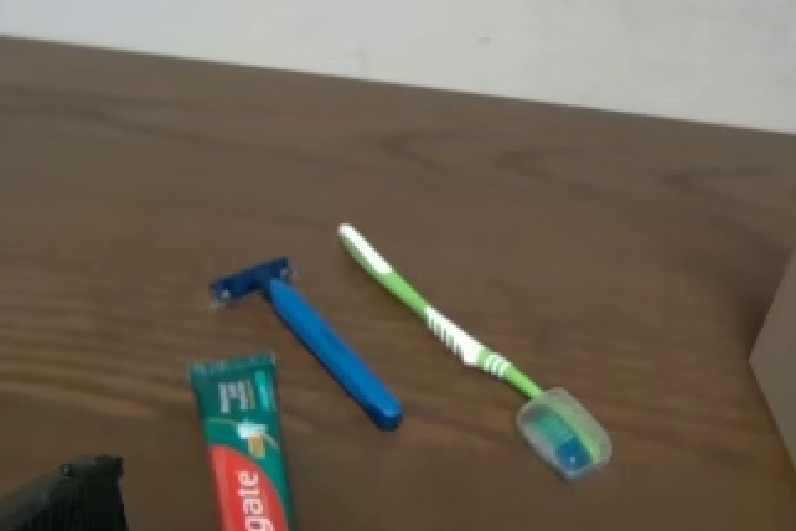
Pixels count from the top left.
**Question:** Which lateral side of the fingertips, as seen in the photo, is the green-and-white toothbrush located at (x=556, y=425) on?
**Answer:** right

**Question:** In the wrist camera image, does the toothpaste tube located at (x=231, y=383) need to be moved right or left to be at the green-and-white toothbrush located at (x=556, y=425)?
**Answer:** right

